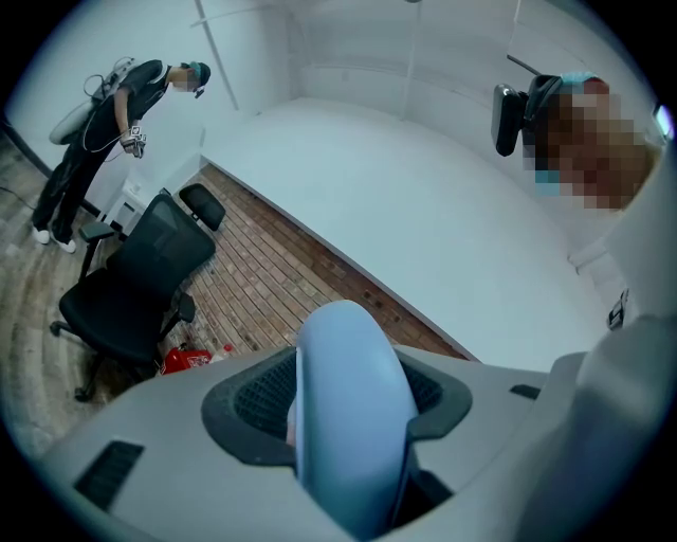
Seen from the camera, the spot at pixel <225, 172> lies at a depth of 1209 mm.
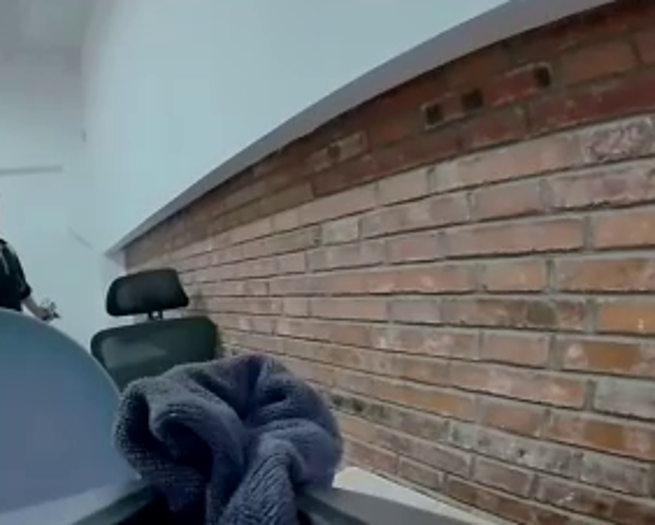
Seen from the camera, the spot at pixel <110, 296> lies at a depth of 1303 mm.
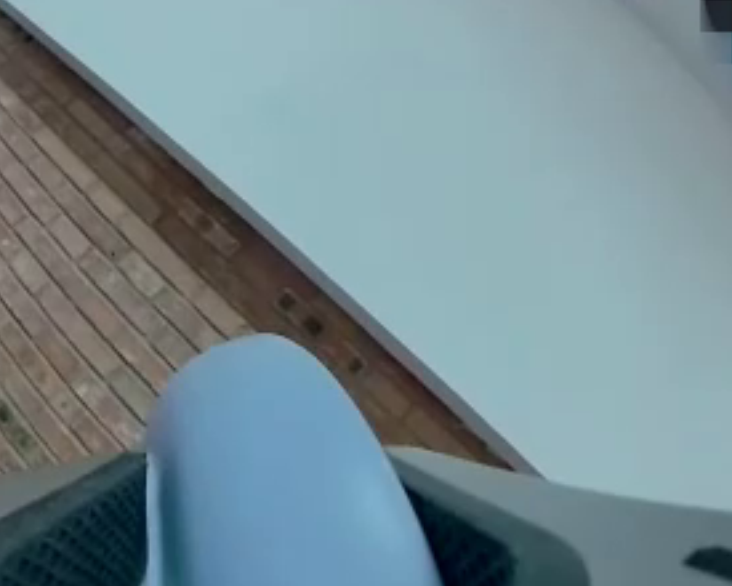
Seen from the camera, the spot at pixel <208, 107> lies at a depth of 760 mm.
